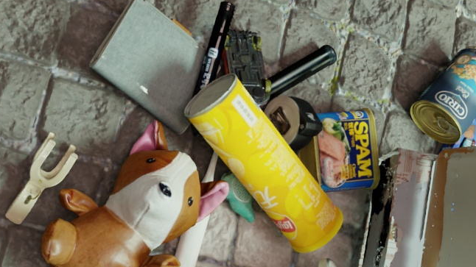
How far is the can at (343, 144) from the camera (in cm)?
82.8
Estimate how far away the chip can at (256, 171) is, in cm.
74.7
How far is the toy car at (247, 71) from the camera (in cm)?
78.1
